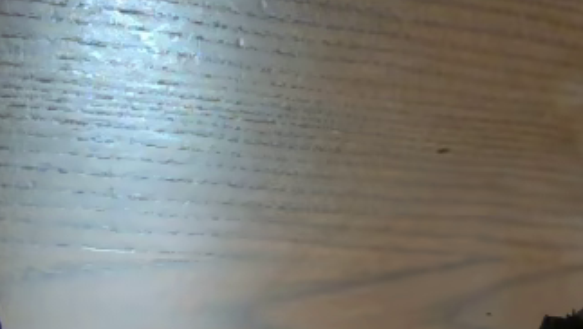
the counter located at (143, 46) camera range	4.9 in.
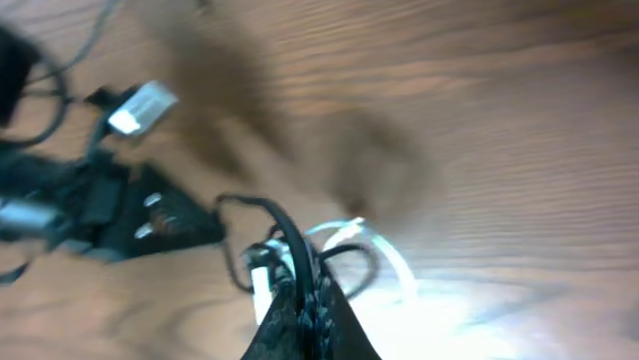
the surface at (449, 148) camera range	13.2 in.
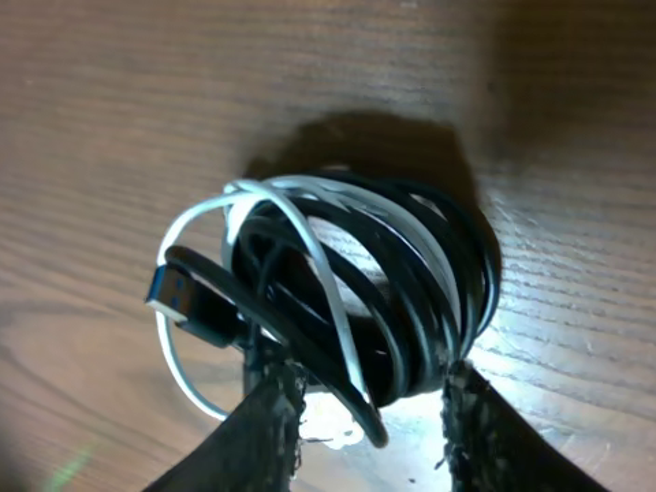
the surface at (431, 360) camera range	4.5 in.
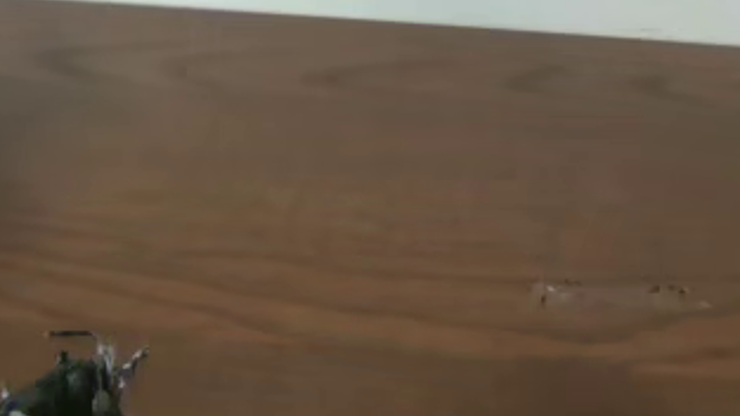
the surface at (620, 365) camera range	12.5 in.
